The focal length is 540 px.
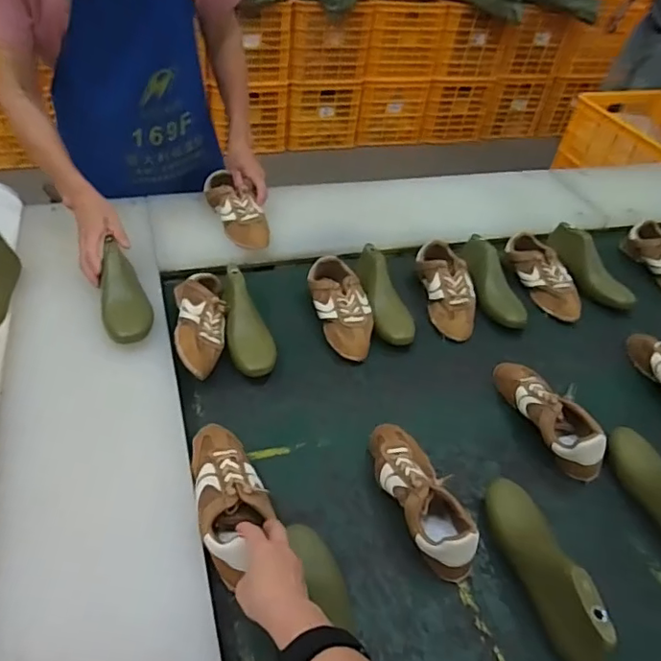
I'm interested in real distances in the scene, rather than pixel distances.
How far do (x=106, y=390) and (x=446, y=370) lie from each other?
1.794 ft

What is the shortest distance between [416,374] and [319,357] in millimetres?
166

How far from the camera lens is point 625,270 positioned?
128.4 cm

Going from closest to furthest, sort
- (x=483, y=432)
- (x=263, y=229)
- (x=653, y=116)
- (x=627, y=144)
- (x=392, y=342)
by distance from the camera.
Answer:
(x=483, y=432)
(x=392, y=342)
(x=263, y=229)
(x=627, y=144)
(x=653, y=116)

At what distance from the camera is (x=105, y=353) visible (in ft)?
2.661

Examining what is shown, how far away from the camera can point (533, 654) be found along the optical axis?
0.606 metres

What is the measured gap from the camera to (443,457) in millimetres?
808

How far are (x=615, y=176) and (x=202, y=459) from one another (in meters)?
1.291

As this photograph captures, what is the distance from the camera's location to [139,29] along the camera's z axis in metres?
0.964

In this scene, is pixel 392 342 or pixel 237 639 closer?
pixel 237 639

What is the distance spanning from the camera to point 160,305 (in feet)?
3.018

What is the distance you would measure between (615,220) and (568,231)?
0.948ft

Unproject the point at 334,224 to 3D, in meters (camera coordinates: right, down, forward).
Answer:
(0.007, -0.210, 1.101)

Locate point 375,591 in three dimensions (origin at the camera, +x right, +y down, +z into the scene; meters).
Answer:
(0.054, 0.313, 0.640)

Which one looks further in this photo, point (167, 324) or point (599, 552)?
point (167, 324)

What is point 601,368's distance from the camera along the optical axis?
0.968 m

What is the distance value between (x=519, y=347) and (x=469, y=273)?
172mm

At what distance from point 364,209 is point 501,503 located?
65.8 cm

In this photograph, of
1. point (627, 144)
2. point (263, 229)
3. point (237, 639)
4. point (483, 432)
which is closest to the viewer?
point (237, 639)

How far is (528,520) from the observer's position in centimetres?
68.0

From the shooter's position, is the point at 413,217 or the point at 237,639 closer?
the point at 237,639

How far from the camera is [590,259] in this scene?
1.128m

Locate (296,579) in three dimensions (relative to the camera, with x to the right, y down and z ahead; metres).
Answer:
(-0.032, 0.238, 0.506)
